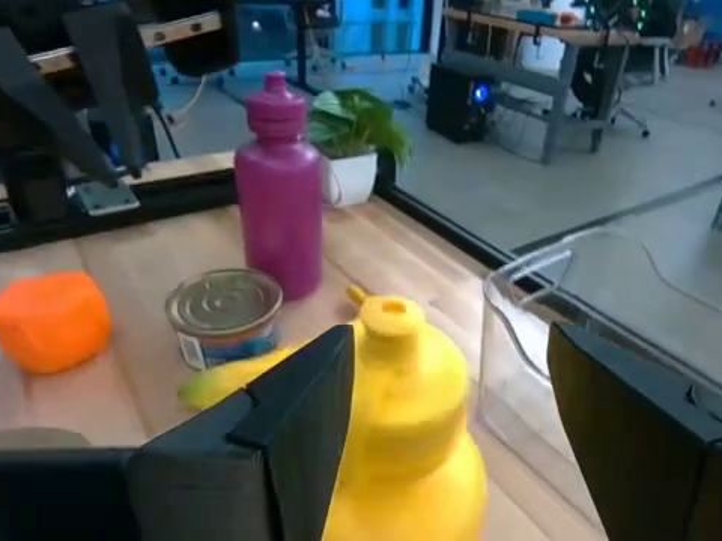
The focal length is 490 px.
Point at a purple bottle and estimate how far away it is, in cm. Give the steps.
Position in the image: (276, 163)
Opposite edges: (237, 188), (320, 184)
Size in the image = √((320 - 237)² + (188 - 184)²) = 83 px
Real size ≈ 6.8 cm
Distance from the camera = focal length · real size / size in the image = 490 · 6.8 / 83 = 40.1 cm
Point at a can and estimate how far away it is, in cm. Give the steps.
Position in the image: (223, 305)
Opposite edges: (173, 328), (281, 301)
Size in the image = √((281 - 173)² + (328 - 301)²) = 111 px
Real size ≈ 7.9 cm
Distance from the camera = focal length · real size / size in the image = 490 · 7.9 / 111 = 34.9 cm
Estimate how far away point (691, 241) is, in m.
2.548
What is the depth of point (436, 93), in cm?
361.4
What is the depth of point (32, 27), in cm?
22.2
